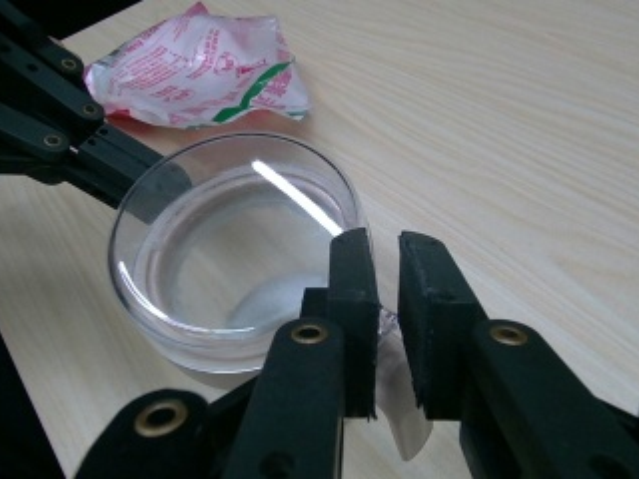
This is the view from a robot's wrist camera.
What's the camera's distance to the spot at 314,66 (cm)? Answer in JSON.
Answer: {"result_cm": 36.0}
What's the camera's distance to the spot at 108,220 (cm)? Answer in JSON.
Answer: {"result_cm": 29.5}
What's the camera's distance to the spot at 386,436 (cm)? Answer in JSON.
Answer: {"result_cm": 18.8}
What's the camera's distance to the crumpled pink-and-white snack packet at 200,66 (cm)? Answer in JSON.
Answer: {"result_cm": 31.4}
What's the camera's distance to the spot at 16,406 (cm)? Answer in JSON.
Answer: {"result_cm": 31.2}
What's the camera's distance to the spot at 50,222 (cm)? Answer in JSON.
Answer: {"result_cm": 30.4}
